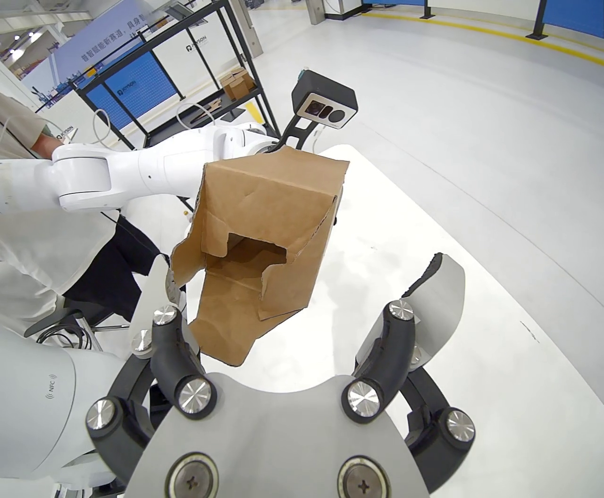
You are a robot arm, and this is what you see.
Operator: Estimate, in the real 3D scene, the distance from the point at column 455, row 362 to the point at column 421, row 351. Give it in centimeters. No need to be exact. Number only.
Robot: 35
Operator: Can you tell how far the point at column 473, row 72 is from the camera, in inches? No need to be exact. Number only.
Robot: 65
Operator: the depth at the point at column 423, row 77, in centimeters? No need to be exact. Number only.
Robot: 186
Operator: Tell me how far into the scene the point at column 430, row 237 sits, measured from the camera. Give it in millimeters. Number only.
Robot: 442
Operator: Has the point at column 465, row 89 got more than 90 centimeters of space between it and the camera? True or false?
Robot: true
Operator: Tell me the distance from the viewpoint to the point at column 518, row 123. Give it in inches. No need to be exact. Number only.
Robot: 50
